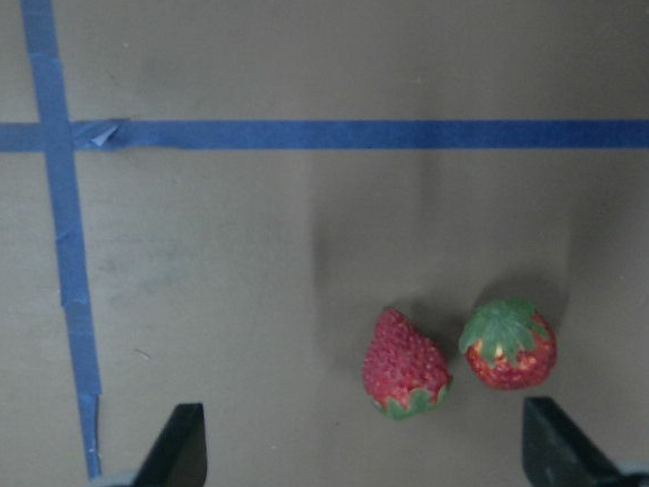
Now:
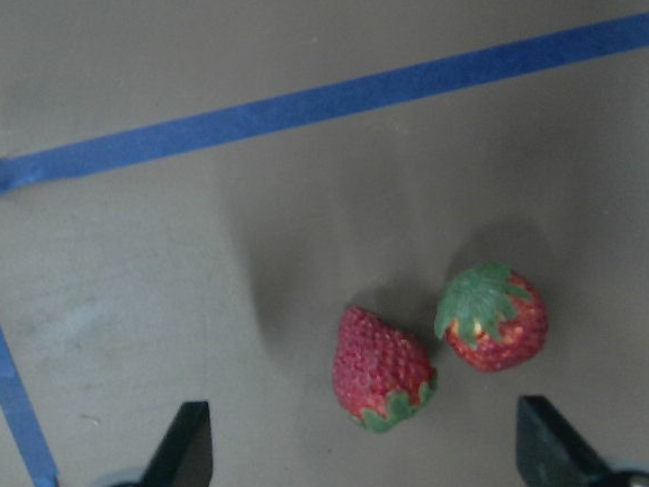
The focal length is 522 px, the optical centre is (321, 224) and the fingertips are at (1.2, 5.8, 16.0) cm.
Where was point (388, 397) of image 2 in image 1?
[412, 393]
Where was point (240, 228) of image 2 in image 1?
[312, 223]
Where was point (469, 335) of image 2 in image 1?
[490, 356]
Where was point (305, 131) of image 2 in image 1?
[390, 154]
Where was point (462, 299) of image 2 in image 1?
[490, 325]
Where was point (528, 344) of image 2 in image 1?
[536, 373]
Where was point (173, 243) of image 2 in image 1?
[253, 222]
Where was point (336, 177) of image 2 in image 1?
[406, 198]
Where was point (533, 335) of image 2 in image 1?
[543, 367]
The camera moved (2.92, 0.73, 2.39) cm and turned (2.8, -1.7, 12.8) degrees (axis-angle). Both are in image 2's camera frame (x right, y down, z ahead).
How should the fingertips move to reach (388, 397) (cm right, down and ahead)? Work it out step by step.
Match in image 1: (412, 393)
Lens distortion: small
With the camera's turn undone = (412, 393) rotated by (-2.8, 1.7, -12.8) degrees = (469, 396)
Disparity in x = 469 − 388 = 81 px
Pixels from centre = 469 − 321 = 148 px
Depth = (focal length × move right − pixels from centre × move ahead) / disparity = (522 × 2.92 − 148 × 2.39) / 81 = (1524.24 − 353.72) / 81 = 1170.52 / 81 = 14.5 cm
Right of the camera = (x − centre x) × depth / focal length = (388 − 321) × 14.5 / 522 = 1.9 cm
Down from the camera = (y − centre y) × depth / focal length = (397 − 224) × 14.5 / 522 = 4.8 cm
From the fingertips = (right, down, depth) − fingertips = (1.9, 4.8, 14.5) − (1.2, 5.8, 16.0) = (0.7, -1.0, -1.5) cm
If I closed now, would that point be between the fingertips? maybe
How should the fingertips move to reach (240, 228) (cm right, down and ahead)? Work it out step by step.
Match in image 1: (312, 223)
Lens distortion: small
With the camera's turn undone = (312, 223) rotated by (-2.8, 1.7, -12.8) degrees = (330, 249)
Disparity in x = 330 − 240 = 90 px
Pixels from centre = 330 − 321 = 9 px
Depth = (focal length × move right − pixels from centre × move ahead) / disparity = (522 × 2.92 − 9 × 2.39) / 90 = (1524.24 − 21.51) / 90 = 1502.73 / 90 = 16.7 cm
Right of the camera = (x − centre x) × depth / focal length = (240 − 321) × 16.7 / 522 = -2.6 cm
Down from the camera = (y − centre y) × depth / focal length = (228 − 224) × 16.7 / 522 = 0.1 cm
From the fingertips = (right, down, depth) − fingertips = (-2.6, 0.1, 16.7) − (1.2, 5.8, 16.0) = (-3.8, -5.7, 0.7) cm
If I closed now, would that point be between the fingertips? no
